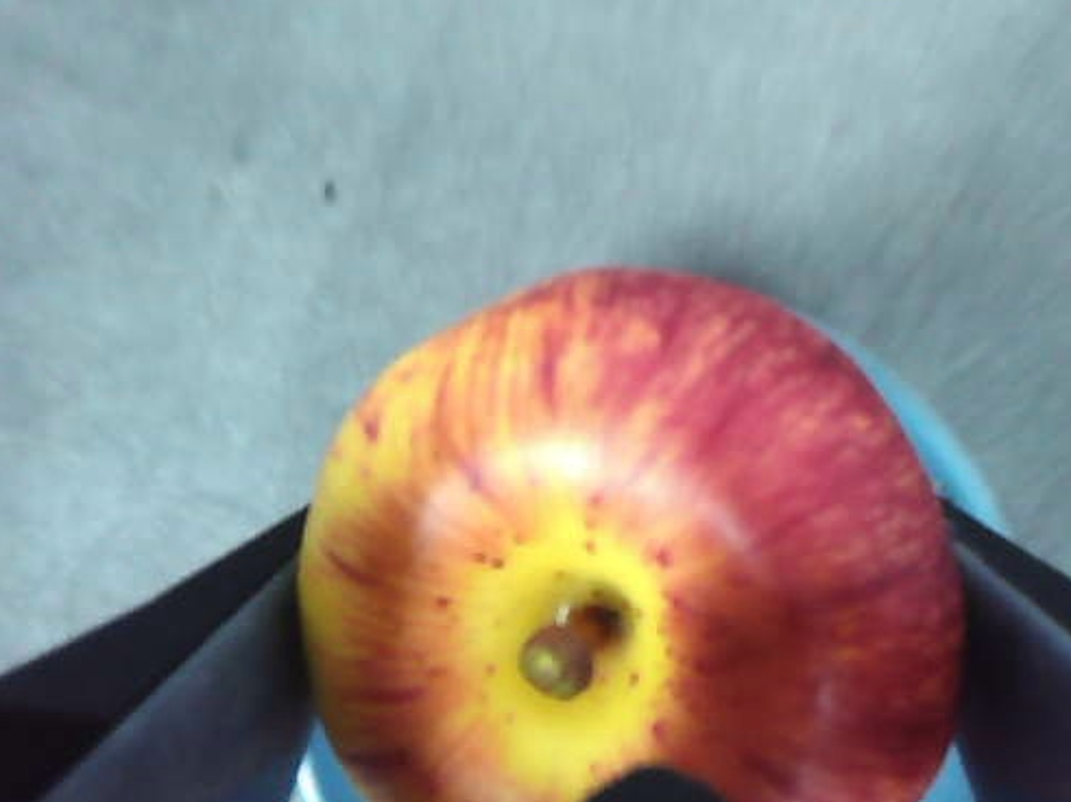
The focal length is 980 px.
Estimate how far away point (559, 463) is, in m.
0.087
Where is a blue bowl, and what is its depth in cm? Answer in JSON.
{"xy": [323, 785], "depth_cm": 16.0}
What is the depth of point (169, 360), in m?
0.232
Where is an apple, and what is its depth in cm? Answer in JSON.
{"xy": [629, 530], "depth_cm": 8.6}
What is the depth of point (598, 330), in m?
0.093
